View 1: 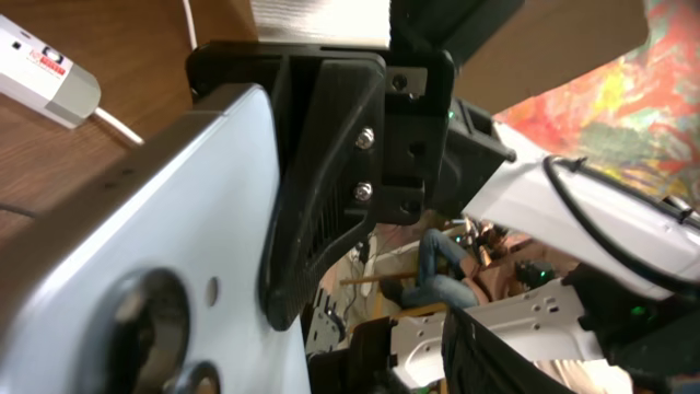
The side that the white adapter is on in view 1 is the left.
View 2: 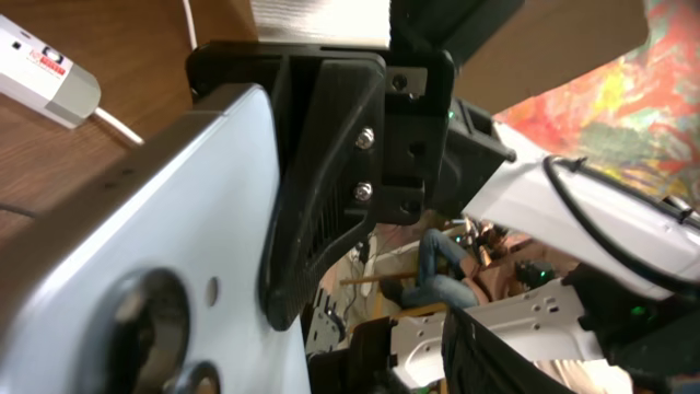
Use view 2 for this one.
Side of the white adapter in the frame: left.
